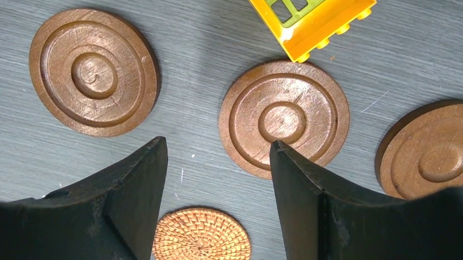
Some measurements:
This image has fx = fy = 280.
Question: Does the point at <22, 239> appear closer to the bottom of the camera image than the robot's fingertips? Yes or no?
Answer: yes

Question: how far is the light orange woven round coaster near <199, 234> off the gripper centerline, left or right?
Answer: 0.022 metres left

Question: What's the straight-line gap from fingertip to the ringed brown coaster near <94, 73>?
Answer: 0.145 metres

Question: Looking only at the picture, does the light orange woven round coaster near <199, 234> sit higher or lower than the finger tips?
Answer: lower

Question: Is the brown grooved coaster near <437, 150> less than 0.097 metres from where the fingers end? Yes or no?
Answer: no

